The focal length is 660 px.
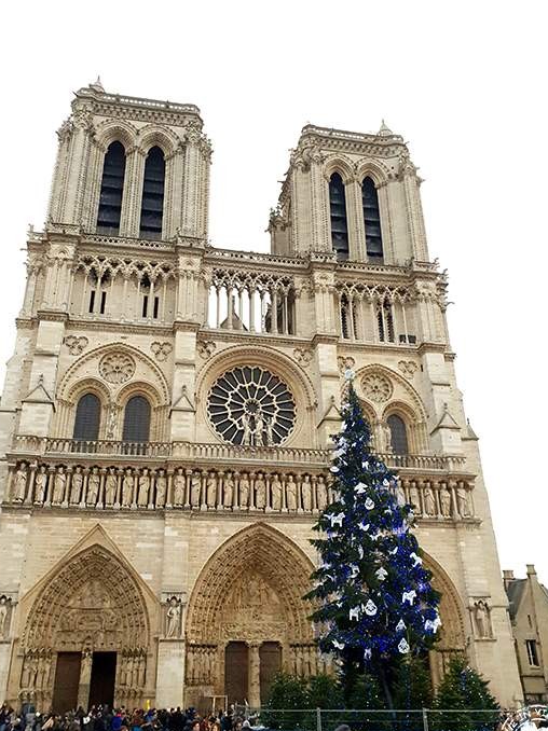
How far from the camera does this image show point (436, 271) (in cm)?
3122

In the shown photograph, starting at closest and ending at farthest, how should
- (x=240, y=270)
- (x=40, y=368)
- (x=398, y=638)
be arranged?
(x=398, y=638), (x=40, y=368), (x=240, y=270)

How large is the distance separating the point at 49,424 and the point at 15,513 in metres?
3.49

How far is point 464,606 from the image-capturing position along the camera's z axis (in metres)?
23.9

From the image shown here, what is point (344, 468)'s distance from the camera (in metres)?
17.6

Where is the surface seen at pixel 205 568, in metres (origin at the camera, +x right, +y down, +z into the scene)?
(-2.33, 6.89, 22.45)

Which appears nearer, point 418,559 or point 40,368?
point 418,559

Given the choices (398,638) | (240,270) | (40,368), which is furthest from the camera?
(240,270)

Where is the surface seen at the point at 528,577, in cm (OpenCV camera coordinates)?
(1317, 1099, 3484)

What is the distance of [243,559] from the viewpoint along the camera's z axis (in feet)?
77.0

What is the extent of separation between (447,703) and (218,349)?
55.0 ft

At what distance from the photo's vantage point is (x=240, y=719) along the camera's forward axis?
49.1ft

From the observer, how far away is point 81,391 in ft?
84.6

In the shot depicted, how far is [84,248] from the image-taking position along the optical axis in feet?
91.8

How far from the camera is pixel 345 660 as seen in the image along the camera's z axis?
1582cm

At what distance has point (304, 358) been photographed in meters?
28.3

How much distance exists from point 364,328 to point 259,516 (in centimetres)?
1050

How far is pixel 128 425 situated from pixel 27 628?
8.11 meters

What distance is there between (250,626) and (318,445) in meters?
7.16

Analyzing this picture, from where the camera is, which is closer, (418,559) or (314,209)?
(418,559)

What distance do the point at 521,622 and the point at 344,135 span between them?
26.8m

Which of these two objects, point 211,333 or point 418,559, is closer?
point 418,559

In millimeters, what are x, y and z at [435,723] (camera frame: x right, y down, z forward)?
(2987, 6650, 12448)
